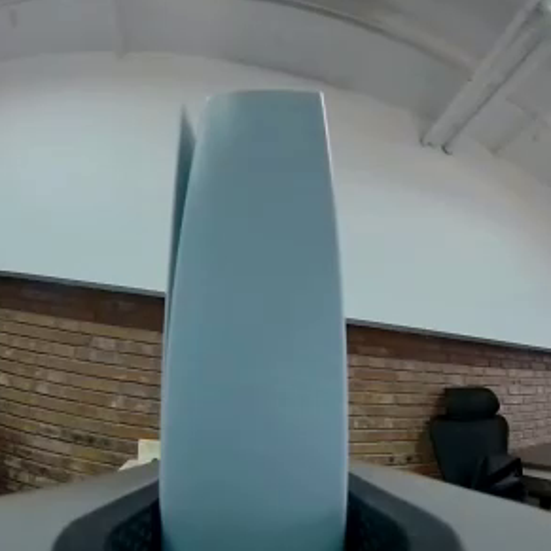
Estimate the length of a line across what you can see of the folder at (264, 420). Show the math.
True size ≈ 5.1 cm
Opposite edges: (163, 420), (347, 420)
Size in pixels = 347 − 163 = 184 px
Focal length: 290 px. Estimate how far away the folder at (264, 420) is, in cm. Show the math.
Depth = focal length × true size ÷ size in pixels = 290 × 5.1 ÷ 184 = 8.0 cm
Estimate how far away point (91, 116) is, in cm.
119.6
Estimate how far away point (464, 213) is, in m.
1.52
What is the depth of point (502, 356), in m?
1.50
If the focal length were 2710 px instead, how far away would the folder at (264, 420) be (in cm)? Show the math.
Depth = focal length × true size ÷ size in pixels = 2710 × 5.1 ÷ 184 = 75.1 cm
